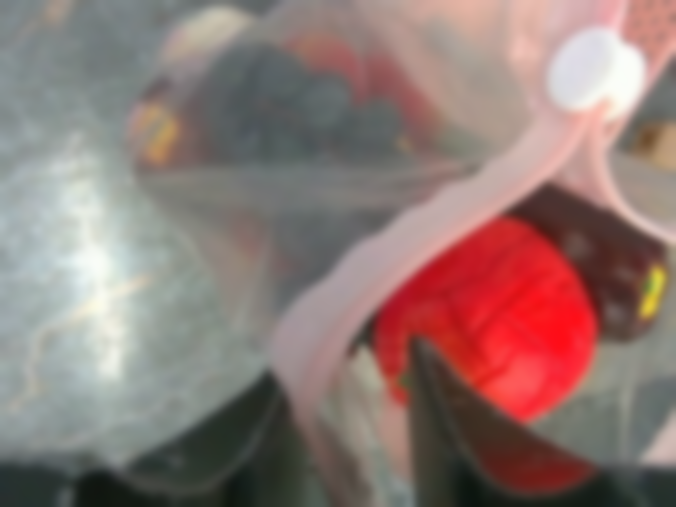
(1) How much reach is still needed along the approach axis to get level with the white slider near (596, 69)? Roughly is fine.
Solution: Around 19 mm forward.
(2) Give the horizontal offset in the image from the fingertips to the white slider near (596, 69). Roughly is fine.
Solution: It's 45 mm right.
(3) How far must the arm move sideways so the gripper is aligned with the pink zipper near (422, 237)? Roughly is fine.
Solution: It comes to 12 mm right.
